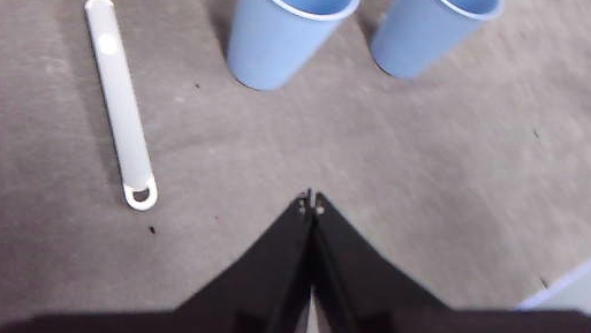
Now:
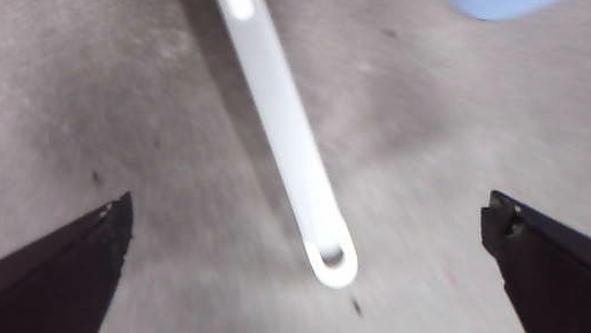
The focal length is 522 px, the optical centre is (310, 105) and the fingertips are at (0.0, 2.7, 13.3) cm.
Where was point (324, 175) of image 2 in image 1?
[144, 146]
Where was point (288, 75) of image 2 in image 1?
[131, 90]
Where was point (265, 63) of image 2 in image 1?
[117, 79]
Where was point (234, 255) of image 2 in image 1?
[71, 187]
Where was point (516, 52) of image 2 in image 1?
[269, 106]
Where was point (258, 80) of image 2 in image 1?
[111, 87]
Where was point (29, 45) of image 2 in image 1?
out of view
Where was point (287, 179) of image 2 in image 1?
[119, 144]
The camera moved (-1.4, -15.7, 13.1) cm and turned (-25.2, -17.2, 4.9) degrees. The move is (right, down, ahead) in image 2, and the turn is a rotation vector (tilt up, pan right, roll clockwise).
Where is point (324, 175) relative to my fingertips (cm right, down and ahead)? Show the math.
Match in image 1: (144, 146)
Lens distortion: small
Corrected for the turn = (144, 146) rotated by (25.2, 17.2, -4.9) degrees = (297, -82)
Parallax in y = -82 - 175 = -257 px
Pixels from centre = -82 - 105 = -187 px
Depth = (focal length * move down - pixels from centre * move ahead) / parallax = (522 * (-15.7) - (-187) * 13.1) / (-257) = (-8195.4 - (-2449.7)) / (-257) = -5745.7 / (-257) = 22.4 cm
Right of the camera = (x - centre x) * depth / focal length = (324 - 310) * 22.4 / 522 = 0.6 cm
Down from the camera = (y - centre y) * depth / focal length = (175 - 105) * 22.4 / 522 = 3.0 cm
Offset = (right, down, depth) - fingertips = (0.6, 3.0, 22.4) - (0.0, 2.7, 13.3) = (0.6, 0.3, 9.1) cm
Is that point where the fingertips would close? no
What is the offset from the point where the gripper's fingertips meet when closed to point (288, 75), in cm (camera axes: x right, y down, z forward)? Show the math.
Match in image 1: (131, 90)
Lens distortion: small
Corrected for the turn = (131, 90) rotated by (25.2, 17.2, -4.9) degrees = (275, -142)
Parallax in y = -142 - 75 = -217 px
Pixels from centre = -142 - 105 = -247 px
Depth = (focal length * move down - pixels from centre * move ahead) / parallax = (522 * (-15.7) - (-247) * 13.1) / (-217) = (-8195.4 - (-3235.7)) / (-217) = -4959.7 / (-217) = 22.9 cm
Right of the camera = (x - centre x) * depth / focal length = (288 - 310) * 22.9 / 522 = -1.0 cm
Down from the camera = (y - centre y) * depth / focal length = (75 - 105) * 22.9 / 522 = -1.3 cm
Offset = (right, down, depth) - fingertips = (-1.0, -1.3, 22.9) - (0.0, 2.7, 13.3) = (-1.0, -4.0, 9.6) cm
Is that point where the fingertips would close? no
